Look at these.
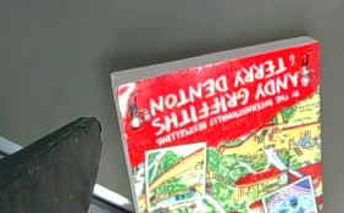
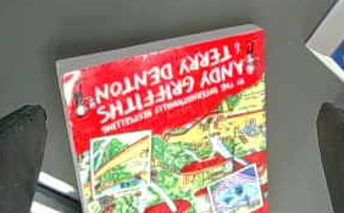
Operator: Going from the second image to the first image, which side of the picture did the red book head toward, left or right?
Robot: Right.
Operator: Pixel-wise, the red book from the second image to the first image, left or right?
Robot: Right.
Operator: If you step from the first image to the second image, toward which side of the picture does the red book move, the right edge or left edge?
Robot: Left edge.
